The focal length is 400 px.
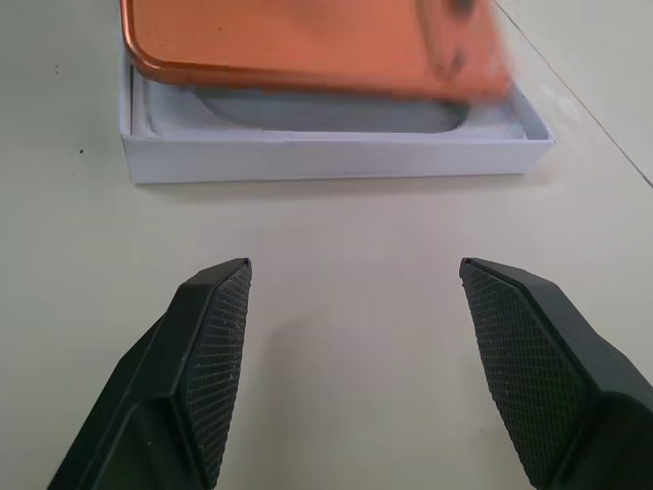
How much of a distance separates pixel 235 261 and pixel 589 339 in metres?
0.073

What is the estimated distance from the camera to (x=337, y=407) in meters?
0.106

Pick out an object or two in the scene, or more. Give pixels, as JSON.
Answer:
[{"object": "phone", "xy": [307, 46]}]

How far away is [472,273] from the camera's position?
9.6cm

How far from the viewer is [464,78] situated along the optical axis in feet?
0.573

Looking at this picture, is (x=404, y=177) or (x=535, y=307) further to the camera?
(x=404, y=177)

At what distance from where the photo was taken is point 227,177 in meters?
0.146

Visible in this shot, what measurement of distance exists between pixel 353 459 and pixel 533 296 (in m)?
0.058

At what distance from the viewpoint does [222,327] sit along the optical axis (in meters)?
0.076

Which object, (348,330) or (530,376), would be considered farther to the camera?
(348,330)

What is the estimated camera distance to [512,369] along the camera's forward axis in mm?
75

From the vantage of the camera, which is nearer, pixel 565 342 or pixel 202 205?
pixel 565 342

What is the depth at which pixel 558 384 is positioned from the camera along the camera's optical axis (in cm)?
6.2

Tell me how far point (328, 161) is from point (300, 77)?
0.105 ft

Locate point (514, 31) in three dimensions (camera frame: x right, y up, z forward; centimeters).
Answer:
(13.4, 14.8, 27.6)

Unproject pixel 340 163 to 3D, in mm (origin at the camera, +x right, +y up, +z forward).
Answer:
(7, 31, 155)

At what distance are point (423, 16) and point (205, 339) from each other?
172mm

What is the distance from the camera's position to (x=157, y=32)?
0.418 ft
